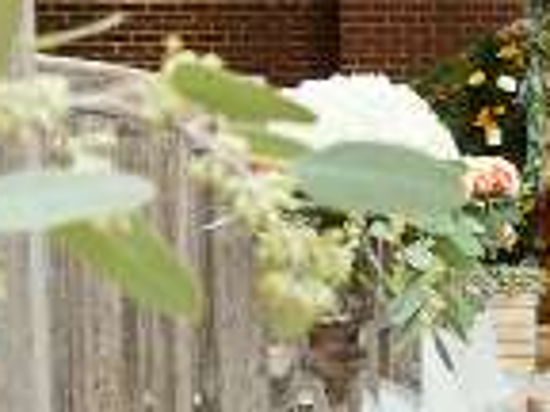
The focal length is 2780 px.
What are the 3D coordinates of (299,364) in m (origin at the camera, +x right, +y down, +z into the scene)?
(0.04, 0.23, 4.09)

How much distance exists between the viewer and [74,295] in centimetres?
312

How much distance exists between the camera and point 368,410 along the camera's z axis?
4.90 metres

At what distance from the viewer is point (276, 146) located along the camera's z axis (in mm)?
991

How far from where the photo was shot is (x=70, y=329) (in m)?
3.29

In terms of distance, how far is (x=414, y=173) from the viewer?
955mm

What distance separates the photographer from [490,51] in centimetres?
1168

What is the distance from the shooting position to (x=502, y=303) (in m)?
10.4

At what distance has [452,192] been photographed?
0.95m

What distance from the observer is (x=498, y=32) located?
40.1 ft
